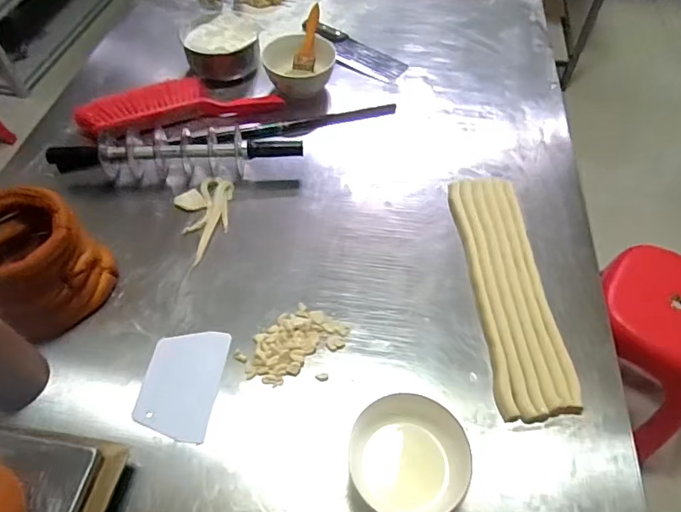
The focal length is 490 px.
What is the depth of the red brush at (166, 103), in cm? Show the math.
Edge pixels: (76, 124), (277, 95)
Real span parallel to the image plane ~ 39.9 cm
Span in the image = sqrt((277 - 76)**2 + (124 - 95)**2) = 203 px
Depth = focal length * real span / span in the image = 490 * 39.9 / 203 = 96.3 cm
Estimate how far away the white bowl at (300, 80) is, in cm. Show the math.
Edge pixels: (261, 62), (335, 62)
Real span parallel to the image plane ~ 15.3 cm
Span in the image = 335 - 261 = 74 px
Depth = focal length * real span / span in the image = 490 * 15.3 / 74 = 101.3 cm
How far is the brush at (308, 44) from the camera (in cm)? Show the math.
Edge pixels: (316, 2), (302, 71)
Real span parallel to the image plane ~ 14.7 cm
Span in the image = sqrt((316 - 302)**2 + (71 - 2)**2) = 70 px
Depth = focal length * real span / span in the image = 490 * 14.7 / 70 = 102.9 cm
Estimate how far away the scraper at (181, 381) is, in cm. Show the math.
Edge pixels: (205, 331), (174, 440)
Real span parallel to the image plane ~ 15.3 cm
Span in the image = sqrt((205 - 174)**2 + (440 - 331)**2) = 113 px
Depth = focal length * real span / span in the image = 490 * 15.3 / 113 = 66.3 cm
